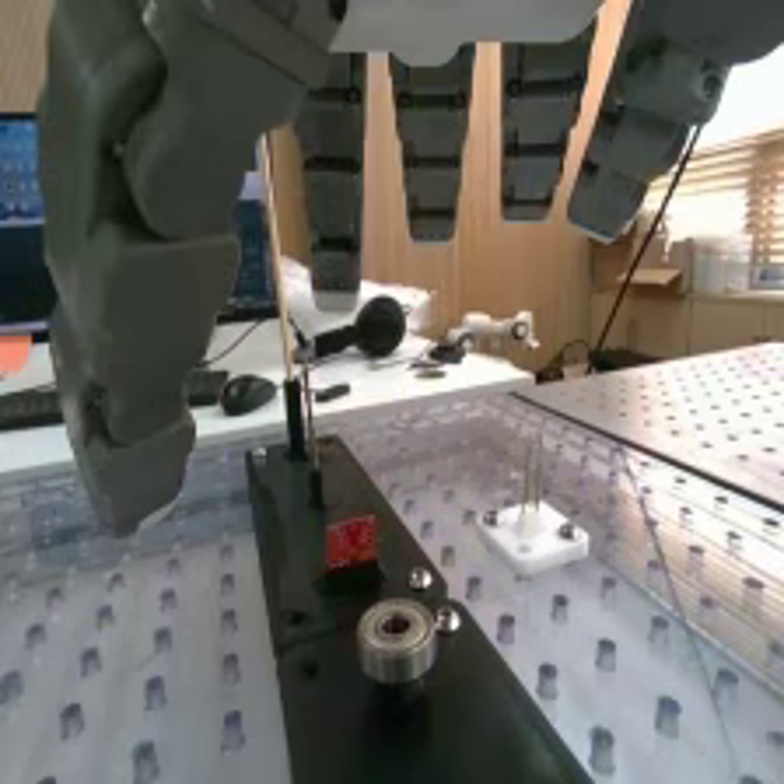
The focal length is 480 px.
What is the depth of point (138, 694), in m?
0.161
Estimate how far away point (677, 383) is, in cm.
46.7
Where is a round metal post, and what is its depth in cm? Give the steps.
Position in the image: (397, 642)
Opposite edges: (358, 642), (435, 642)
Apparent span = 435 - 358 = 77 px
Actual span ≈ 2.2 cm
Depth = focal length * actual span / apparent span = 480 * 2.2 / 77 = 13.7 cm
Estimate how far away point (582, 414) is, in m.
0.403
